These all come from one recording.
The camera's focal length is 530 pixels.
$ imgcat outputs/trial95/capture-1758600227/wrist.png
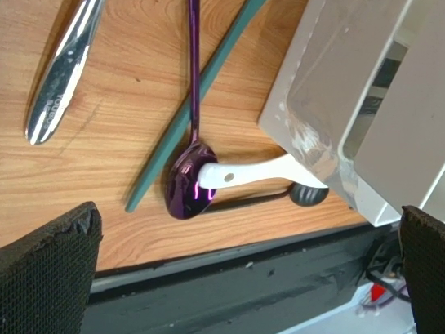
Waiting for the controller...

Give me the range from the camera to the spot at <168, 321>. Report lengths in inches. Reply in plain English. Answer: The spot at <168, 321> appears at a camera distance of 16.2 inches.
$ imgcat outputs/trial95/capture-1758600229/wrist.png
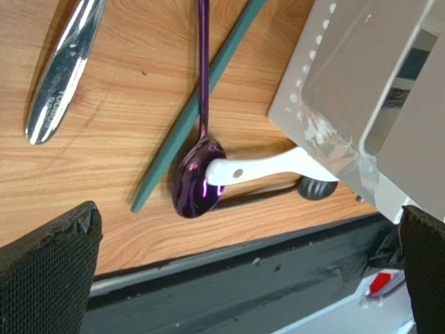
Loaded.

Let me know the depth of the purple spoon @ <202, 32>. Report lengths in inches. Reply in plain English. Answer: The scene depth at the purple spoon @ <202, 32> is 9.6 inches.
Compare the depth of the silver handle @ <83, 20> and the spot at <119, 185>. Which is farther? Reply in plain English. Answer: When the silver handle @ <83, 20> and the spot at <119, 185> are compared by camera distance, the farther is the spot at <119, 185>.
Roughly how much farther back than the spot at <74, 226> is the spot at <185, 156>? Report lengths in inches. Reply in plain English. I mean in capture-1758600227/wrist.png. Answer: Compared with the spot at <74, 226>, the spot at <185, 156> is farther from the lens by 6.9 inches.
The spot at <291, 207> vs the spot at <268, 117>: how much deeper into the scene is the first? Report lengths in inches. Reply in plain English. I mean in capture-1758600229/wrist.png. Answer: Relative to the spot at <268, 117>, the spot at <291, 207> is further back by 3.7 inches.
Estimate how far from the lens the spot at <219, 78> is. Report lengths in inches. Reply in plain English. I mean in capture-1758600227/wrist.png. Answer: In camera coordinates, the spot at <219, 78> has a depth of 11.5 inches.
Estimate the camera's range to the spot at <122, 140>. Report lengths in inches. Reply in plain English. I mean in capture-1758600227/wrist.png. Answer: Relative to the camera, the spot at <122, 140> sits at a depth of 10.9 inches.
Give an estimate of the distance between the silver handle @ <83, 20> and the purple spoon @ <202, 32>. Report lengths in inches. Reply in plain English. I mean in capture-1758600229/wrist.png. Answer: The real-world distance between the silver handle @ <83, 20> and the purple spoon @ <202, 32> is approximately 2.4 inches.
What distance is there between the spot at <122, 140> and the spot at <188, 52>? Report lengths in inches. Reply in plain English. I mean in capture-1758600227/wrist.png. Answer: The actual distance between the spot at <122, 140> and the spot at <188, 52> is close to 2.3 inches.
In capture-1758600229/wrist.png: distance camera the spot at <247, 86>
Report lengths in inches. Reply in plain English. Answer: The scene depth at the spot at <247, 86> is 11.6 inches.
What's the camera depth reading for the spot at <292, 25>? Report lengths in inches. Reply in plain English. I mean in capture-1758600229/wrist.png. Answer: The spot at <292, 25> is at a depth of 11.3 inches.
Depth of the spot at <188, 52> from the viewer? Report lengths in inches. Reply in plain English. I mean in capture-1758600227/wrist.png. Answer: The spot at <188, 52> appears at a camera distance of 10.6 inches.
